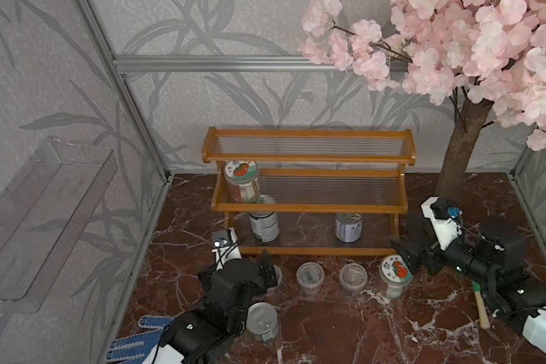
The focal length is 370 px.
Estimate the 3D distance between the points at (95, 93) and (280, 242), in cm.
60.1
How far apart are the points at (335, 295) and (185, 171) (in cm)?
68.0
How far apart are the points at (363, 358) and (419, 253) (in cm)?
33.3
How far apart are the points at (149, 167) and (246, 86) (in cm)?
43.8
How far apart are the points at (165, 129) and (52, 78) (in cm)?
36.8
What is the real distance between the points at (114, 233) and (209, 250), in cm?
25.4
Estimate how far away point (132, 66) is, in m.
0.954
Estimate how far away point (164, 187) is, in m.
1.248
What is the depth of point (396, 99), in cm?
107.4
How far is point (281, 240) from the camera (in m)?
1.061
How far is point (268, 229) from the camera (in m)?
0.988
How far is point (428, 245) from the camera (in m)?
0.673
